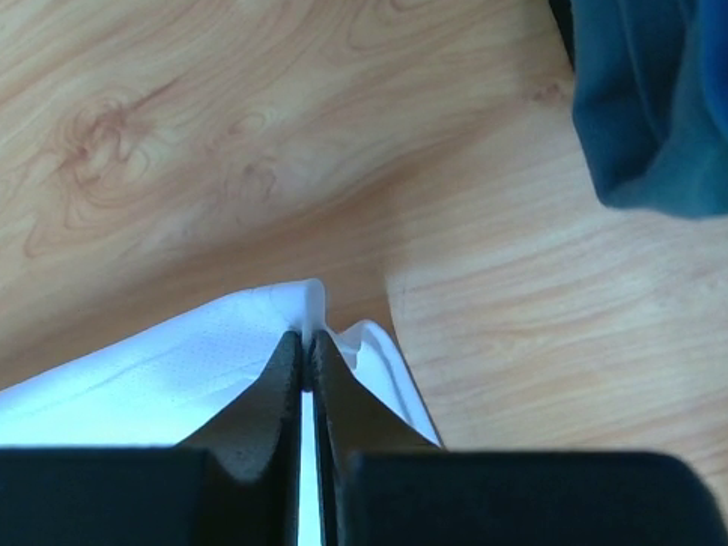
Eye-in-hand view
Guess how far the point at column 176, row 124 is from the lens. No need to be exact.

About 7 inches.

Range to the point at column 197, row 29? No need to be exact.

About 7 inches.

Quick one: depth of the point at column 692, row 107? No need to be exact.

About 3 inches.

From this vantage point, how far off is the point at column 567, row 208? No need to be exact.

About 7 inches.

